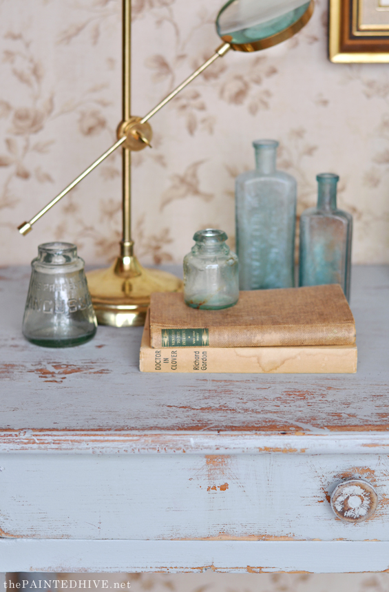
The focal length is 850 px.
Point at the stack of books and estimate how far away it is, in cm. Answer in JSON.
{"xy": [253, 334], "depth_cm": 71.7}
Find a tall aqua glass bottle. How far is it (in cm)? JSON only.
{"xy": [266, 222], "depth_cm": 89.2}
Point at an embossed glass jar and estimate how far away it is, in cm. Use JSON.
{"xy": [58, 299], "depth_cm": 76.7}
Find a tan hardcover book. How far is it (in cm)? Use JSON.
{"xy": [246, 359], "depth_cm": 72.1}
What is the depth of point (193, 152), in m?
1.004
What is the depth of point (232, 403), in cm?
68.1
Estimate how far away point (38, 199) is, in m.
1.021
